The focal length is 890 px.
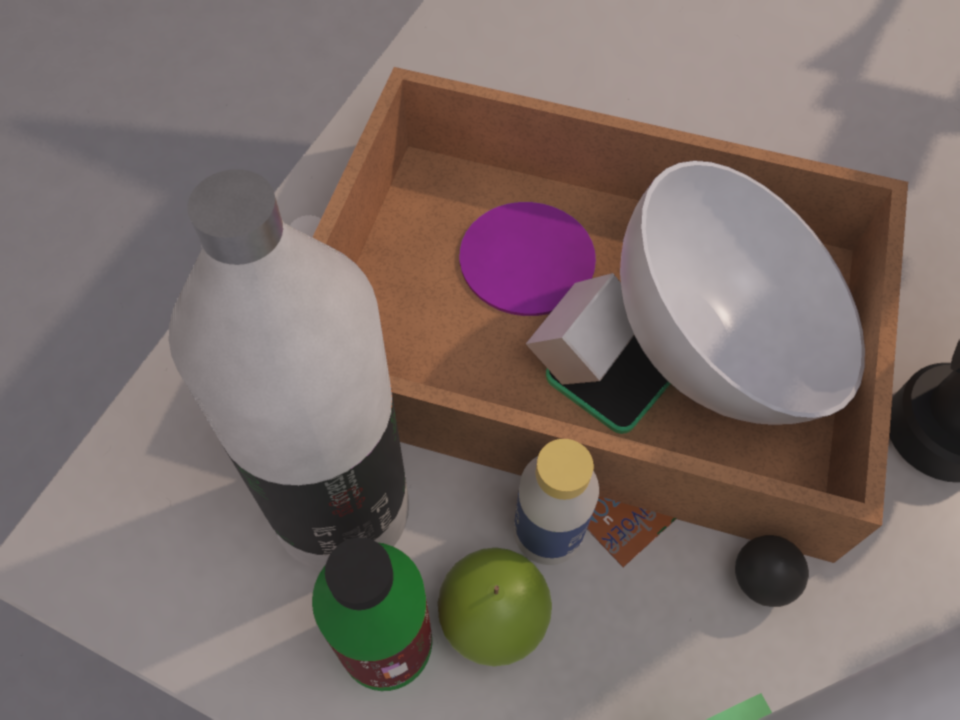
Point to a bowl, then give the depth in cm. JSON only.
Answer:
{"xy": [739, 299], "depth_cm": 63.4}

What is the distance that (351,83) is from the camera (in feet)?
5.93

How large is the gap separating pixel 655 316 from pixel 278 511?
9.24 inches

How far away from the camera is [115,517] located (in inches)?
22.61

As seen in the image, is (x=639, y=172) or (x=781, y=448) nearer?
(x=781, y=448)

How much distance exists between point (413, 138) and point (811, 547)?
0.43 metres

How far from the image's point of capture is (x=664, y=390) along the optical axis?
2.018 feet

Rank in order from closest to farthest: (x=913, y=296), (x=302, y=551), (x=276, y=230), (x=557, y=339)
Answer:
(x=276, y=230), (x=302, y=551), (x=557, y=339), (x=913, y=296)

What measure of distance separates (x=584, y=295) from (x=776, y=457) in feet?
0.56

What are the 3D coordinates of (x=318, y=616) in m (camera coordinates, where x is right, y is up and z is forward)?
(-0.078, -0.125, 0.432)

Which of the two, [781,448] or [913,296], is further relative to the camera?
[913,296]

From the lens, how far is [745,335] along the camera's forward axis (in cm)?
62.7

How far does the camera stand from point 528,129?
670 mm

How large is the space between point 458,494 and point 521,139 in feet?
0.92

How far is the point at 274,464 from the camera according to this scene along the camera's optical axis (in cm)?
40.1

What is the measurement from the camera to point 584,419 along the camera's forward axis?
60.9 cm

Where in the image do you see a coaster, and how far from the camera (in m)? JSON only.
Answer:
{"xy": [525, 257], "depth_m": 0.669}

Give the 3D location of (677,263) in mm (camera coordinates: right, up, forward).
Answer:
(139, 68, 624)

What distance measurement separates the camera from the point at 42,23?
1.88 metres
